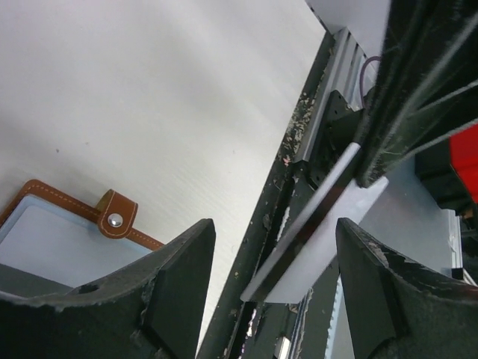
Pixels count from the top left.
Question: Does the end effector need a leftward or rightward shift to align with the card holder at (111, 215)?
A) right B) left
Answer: B

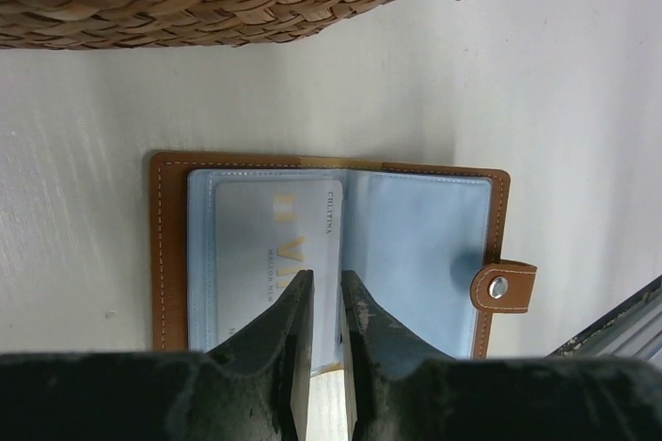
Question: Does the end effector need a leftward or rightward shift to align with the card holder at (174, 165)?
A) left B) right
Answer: A

